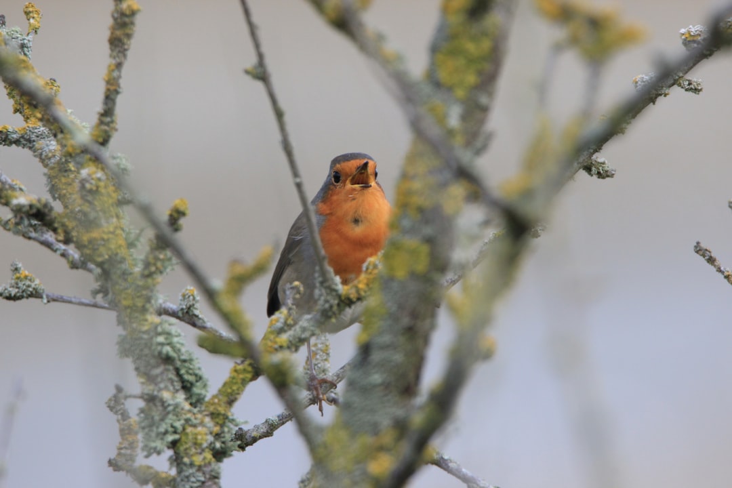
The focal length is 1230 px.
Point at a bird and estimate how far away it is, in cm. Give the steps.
Position in the image: (339, 238)
Edges: (320, 409), (371, 156)
Span in pixels = √((371 − 320)² + (409 − 156)²) = 258 px
Physical span ≈ 13.5 cm
Depth = focal length × physical span / span in pixels = 1230 × 13.5 / 258 = 64.4 cm
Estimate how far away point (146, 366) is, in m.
0.38
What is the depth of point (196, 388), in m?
0.39
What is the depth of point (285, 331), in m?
0.39
